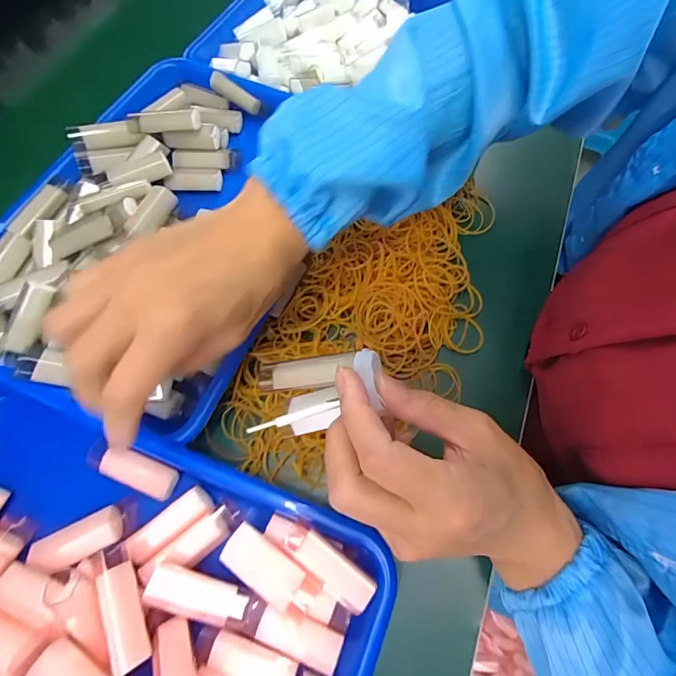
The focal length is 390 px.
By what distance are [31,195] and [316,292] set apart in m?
0.259

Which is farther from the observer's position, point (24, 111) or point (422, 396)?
point (24, 111)

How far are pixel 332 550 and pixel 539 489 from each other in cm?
12.5

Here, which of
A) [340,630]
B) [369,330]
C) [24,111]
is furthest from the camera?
[24,111]

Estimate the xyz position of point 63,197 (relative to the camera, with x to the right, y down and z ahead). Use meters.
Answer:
(-0.234, -0.125, 0.354)

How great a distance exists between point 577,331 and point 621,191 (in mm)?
94

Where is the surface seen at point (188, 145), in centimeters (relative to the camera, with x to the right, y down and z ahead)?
(-14.0, -18.6, 37.2)

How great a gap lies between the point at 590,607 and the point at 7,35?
90.3cm

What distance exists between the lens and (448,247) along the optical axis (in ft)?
1.104

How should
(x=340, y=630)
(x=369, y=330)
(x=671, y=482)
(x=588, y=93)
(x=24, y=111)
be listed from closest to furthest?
1. (x=671, y=482)
2. (x=588, y=93)
3. (x=340, y=630)
4. (x=369, y=330)
5. (x=24, y=111)

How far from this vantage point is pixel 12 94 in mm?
613

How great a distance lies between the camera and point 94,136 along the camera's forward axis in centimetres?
36.1

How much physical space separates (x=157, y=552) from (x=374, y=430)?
18.2 centimetres

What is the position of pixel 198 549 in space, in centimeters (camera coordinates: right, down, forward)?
(-8.4, 12.8, 27.5)

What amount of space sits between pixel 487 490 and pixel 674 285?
133 mm

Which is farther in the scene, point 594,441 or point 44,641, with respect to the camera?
point 44,641

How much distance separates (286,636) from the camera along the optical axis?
0.853 feet

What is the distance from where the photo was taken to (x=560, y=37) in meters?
0.192

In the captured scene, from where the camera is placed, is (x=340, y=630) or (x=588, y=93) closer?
(x=588, y=93)

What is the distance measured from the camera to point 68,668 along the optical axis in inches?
9.39

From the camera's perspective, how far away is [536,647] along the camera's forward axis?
21.9 centimetres

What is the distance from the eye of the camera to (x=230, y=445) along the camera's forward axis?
1.007ft

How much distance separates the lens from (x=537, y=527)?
0.202 metres
